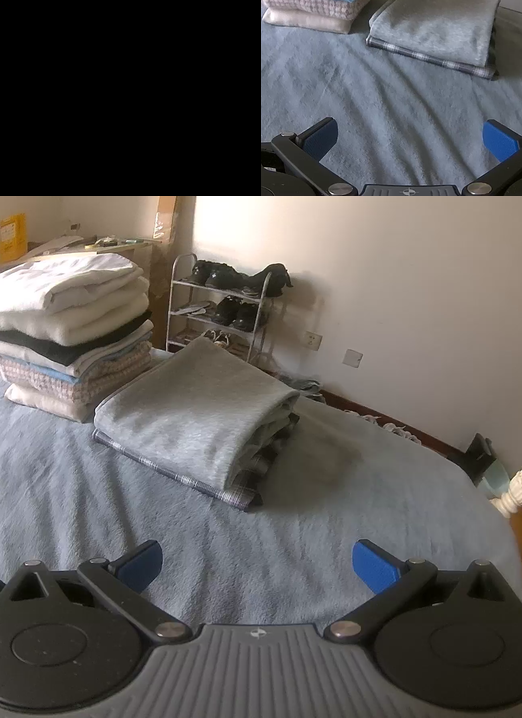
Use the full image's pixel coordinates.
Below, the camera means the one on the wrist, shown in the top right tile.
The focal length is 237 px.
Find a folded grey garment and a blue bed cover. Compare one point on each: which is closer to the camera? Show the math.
Folded grey garment: at (437, 19), depth ~ 43.2 cm
Blue bed cover: at (315, 85), depth ~ 36.7 cm
Depths: 36.7 < 43.2
Closer to the camera: blue bed cover
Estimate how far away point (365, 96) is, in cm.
36.3
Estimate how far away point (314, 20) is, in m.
0.458
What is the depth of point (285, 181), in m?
0.059
